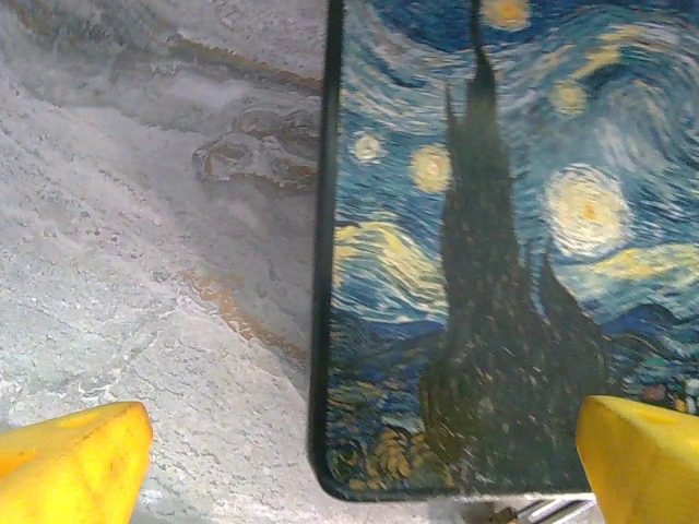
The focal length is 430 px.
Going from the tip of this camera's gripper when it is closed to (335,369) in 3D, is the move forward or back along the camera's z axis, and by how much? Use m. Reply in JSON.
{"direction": "forward", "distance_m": 0.033}

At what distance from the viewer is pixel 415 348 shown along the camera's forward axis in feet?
0.43

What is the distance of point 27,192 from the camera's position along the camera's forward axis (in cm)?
19.4

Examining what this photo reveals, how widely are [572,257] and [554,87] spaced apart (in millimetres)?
58

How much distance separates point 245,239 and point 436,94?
0.11 metres

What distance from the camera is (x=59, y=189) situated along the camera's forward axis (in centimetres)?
19.6

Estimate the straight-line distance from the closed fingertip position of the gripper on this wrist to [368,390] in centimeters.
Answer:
3.4

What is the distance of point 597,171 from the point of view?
143 mm

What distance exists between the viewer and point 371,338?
0.422ft

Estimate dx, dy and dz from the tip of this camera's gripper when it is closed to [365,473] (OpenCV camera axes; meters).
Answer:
(0.003, 0.026, 0.030)

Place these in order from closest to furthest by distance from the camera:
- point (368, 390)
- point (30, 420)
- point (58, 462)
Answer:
1. point (58, 462)
2. point (368, 390)
3. point (30, 420)

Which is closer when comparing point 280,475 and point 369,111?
point 369,111

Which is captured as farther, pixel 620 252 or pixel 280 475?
pixel 280 475

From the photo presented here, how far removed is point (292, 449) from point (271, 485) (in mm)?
18

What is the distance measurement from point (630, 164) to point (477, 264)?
0.215 ft

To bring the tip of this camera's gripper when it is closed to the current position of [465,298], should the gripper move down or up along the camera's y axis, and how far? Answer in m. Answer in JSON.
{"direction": "up", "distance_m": 0.023}

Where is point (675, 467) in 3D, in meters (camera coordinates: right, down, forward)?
(0.051, 0.032, 0.066)

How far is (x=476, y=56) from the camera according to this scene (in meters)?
0.14

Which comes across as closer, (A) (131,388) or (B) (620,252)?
(B) (620,252)

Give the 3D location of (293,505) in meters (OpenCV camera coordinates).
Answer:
(-0.025, 0.112, 0.196)

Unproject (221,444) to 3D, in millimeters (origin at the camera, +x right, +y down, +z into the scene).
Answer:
(-58, 83, 194)

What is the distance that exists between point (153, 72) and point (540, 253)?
19.4 cm

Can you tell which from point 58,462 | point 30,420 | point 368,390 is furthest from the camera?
point 30,420

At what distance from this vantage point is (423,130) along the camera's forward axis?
0.459ft

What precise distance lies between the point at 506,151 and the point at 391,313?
66 millimetres

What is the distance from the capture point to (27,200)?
194 millimetres

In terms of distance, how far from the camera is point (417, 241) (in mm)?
134
